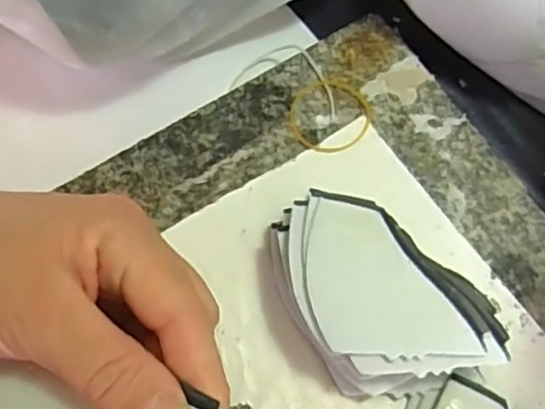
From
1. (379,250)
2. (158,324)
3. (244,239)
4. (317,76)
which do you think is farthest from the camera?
(317,76)

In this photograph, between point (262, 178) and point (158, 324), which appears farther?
point (262, 178)

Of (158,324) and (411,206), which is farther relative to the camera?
(411,206)

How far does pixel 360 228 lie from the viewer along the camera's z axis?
11.59 inches

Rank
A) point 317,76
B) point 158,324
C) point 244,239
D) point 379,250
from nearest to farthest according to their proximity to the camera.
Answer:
point 158,324 → point 379,250 → point 244,239 → point 317,76

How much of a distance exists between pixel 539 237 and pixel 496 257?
0.091 feet

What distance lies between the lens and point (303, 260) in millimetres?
287

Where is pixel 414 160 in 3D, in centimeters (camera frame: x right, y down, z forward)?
(8.0, -2.5, 35.5)

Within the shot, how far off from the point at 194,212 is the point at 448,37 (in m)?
0.180

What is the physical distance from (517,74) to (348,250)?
0.166 metres

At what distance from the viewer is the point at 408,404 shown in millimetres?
308

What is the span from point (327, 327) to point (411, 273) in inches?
1.82

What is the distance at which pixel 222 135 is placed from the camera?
0.357 metres

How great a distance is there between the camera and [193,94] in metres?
0.403

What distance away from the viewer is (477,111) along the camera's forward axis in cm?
39.2

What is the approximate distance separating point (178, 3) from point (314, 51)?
0.089 metres

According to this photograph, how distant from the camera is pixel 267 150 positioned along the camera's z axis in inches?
13.93

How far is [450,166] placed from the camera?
1.162ft

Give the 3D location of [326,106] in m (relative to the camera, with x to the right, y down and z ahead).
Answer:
(0.031, -0.057, 0.364)

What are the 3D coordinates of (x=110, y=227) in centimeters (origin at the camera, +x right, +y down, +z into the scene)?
(-5.4, 0.8, 20.7)

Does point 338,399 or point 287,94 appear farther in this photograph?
point 287,94

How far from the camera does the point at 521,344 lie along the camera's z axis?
1.055 feet
